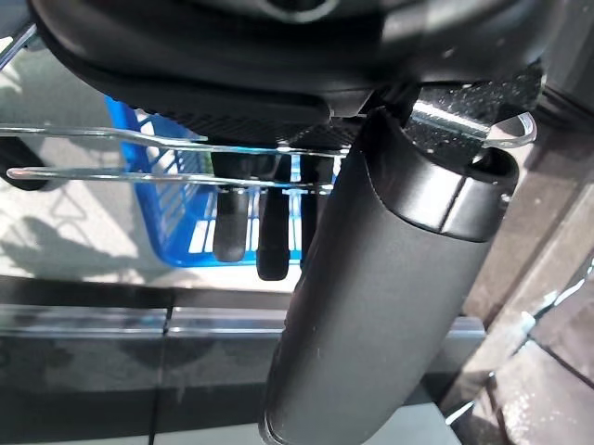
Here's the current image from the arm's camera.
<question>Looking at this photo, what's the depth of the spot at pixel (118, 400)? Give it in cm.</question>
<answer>about 59.7cm</answer>
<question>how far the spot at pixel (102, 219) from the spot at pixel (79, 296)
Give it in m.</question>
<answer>about 0.157m</answer>
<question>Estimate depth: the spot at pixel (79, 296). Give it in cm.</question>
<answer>about 58.8cm</answer>
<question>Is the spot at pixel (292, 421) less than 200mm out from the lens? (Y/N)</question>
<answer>Y</answer>
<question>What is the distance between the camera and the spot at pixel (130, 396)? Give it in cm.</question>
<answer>about 60.0cm</answer>
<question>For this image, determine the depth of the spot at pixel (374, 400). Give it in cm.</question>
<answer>about 9.2cm</answer>
